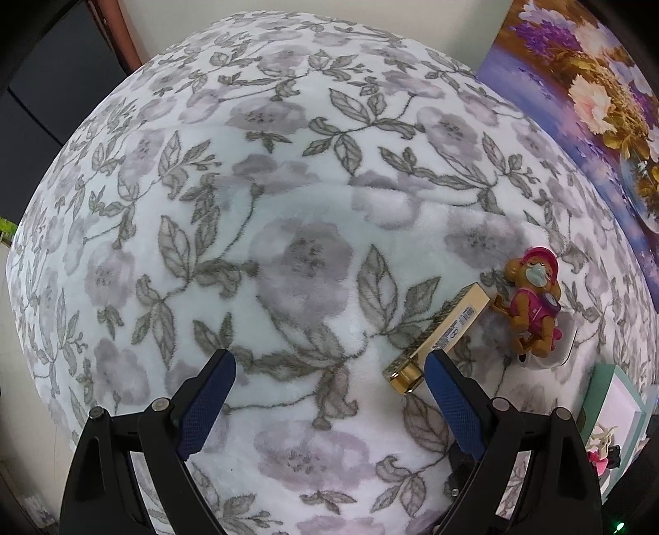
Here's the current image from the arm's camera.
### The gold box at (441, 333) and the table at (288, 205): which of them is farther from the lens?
The table.

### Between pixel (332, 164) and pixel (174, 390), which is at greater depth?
Pixel (332, 164).

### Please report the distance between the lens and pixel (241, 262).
15.6 cm.

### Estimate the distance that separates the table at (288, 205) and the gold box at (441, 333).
12.4 cm.

